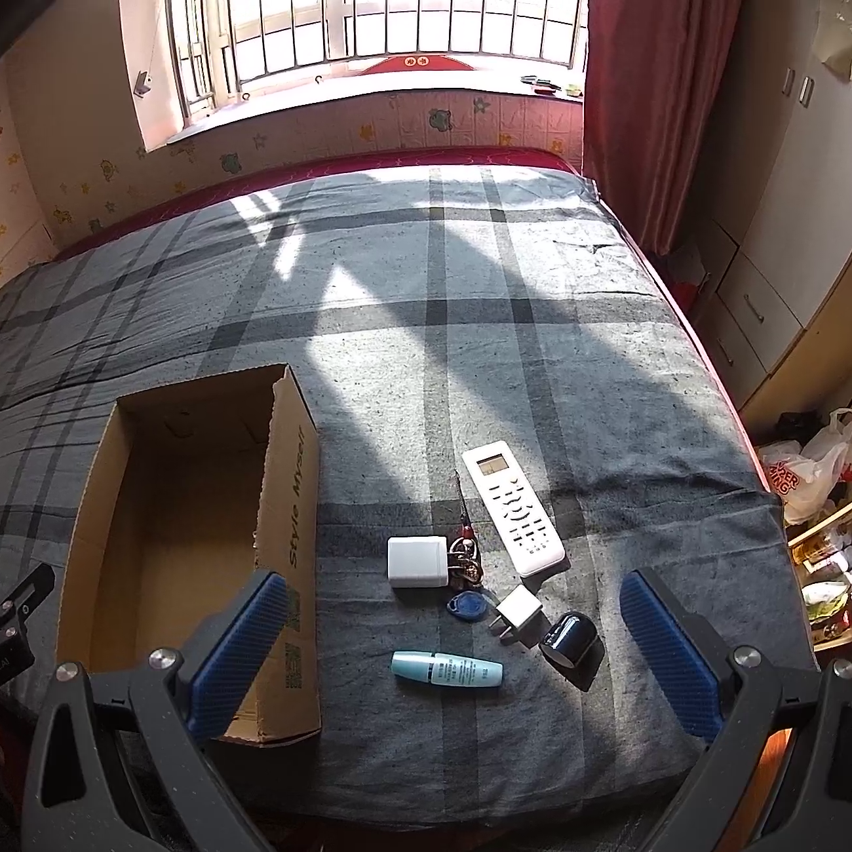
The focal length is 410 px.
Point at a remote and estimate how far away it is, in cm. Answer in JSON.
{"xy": [532, 542], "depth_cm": 34.1}
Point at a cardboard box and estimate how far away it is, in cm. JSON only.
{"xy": [204, 471], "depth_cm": 39.0}
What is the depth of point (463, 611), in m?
0.324
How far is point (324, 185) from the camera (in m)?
0.721
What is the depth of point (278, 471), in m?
0.280
